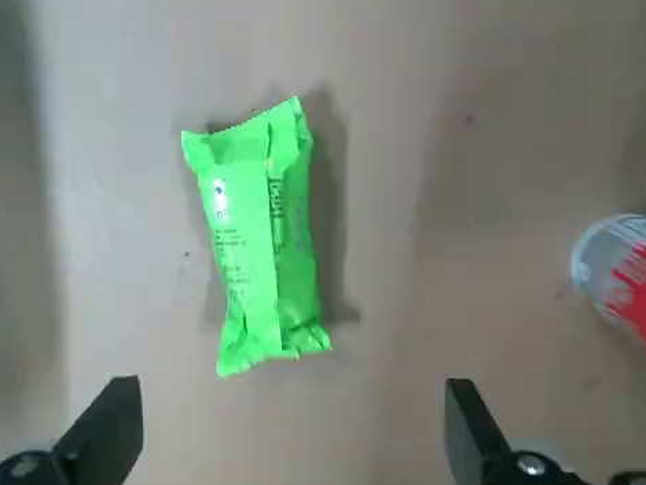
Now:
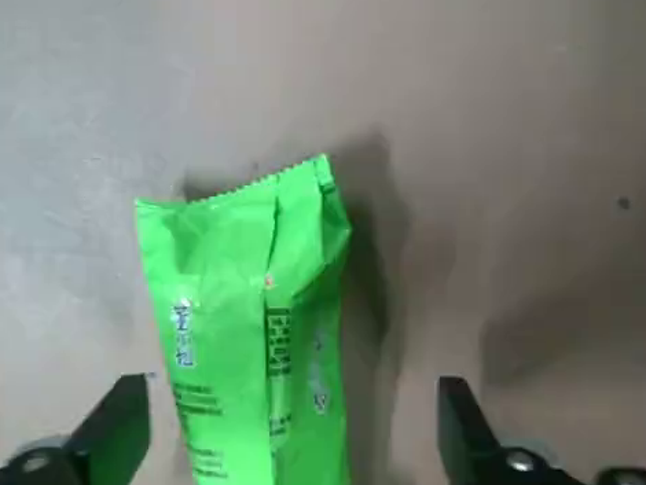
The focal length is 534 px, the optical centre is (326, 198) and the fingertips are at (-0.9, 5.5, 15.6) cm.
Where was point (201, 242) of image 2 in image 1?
[225, 151]
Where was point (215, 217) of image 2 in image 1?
[231, 139]
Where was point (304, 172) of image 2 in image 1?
[284, 107]
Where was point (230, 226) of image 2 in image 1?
[241, 142]
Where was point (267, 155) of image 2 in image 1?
[258, 102]
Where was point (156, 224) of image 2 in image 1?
[197, 142]
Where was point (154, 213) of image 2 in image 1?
[196, 137]
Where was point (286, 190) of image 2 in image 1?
[274, 118]
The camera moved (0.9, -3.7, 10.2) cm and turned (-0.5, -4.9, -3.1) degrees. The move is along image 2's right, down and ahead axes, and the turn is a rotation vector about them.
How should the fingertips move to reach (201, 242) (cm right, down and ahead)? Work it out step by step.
Same point in image 1: (225, 151)
Lens distortion: small
With the camera's turn undone = (225, 151) rotated by (0.5, 4.9, 3.1) degrees = (274, 143)
Disparity in y = 143 - 242 = -99 px
Pixels from centre = 143 - 198 = -55 px
Depth = (focal length * move down - pixels from centre * move ahead) / disparity = (534 * (-3.7) - (-55) * 10.2) / (-99) = (-1975.8 - (-561)) / (-99) = -1414.8 / (-99) = 14.3 cm
Right of the camera = (x - centre x) * depth / focal length = (201 - 326) * 14.3 / 534 = -3.3 cm
Down from the camera = (y - centre y) * depth / focal length = (242 - 198) * 14.3 / 534 = 1.2 cm
Offset = (right, down, depth) - fingertips = (-3.3, 1.2, 14.3) - (-0.9, 5.5, 15.6) = (-2.4, -4.3, -1.3) cm
Would the fingertips close on that exact spot? no
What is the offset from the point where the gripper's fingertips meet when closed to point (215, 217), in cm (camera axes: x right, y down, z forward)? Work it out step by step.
Same point in image 1: (231, 139)
Lens distortion: small
With the camera's turn undone = (231, 139) rotated by (0.5, 4.9, 3.1) degrees = (281, 131)
Disparity in y = 131 - 217 = -86 px
Pixels from centre = 131 - 198 = -67 px
Depth = (focal length * move down - pixels from centre * move ahead) / disparity = (534 * (-3.7) - (-67) * 10.2) / (-86) = (-1975.8 - (-683.4)) / (-86) = -1292.4 / (-86) = 15.0 cm
Right of the camera = (x - centre x) * depth / focal length = (215 - 326) * 15.0 / 534 = -3.1 cm
Down from the camera = (y - centre y) * depth / focal length = (217 - 198) * 15.0 / 534 = 0.5 cm
Offset = (right, down, depth) - fingertips = (-3.1, 0.5, 15.0) - (-0.9, 5.5, 15.6) = (-2.2, -5.0, -0.6) cm
Would the fingertips close on that exact spot? no
